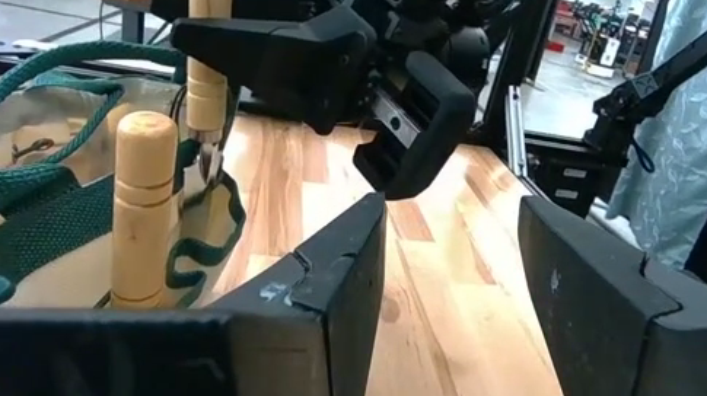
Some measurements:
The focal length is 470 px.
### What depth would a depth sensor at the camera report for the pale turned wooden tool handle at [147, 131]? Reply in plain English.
Maybe 14.2 cm.

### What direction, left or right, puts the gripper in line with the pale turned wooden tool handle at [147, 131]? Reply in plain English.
Left, as far as I can tell.

